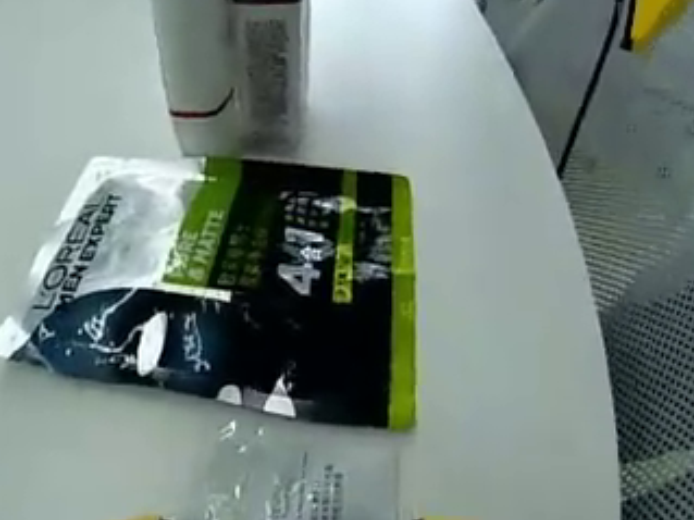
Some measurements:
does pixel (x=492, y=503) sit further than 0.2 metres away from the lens No.
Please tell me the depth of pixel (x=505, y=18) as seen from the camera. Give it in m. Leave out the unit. 1.816
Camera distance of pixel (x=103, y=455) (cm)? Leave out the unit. 12.6
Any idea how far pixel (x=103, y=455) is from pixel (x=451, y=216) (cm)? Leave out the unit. 17.5
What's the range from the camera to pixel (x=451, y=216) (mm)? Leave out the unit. 212
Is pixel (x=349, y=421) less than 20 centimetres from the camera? Yes.
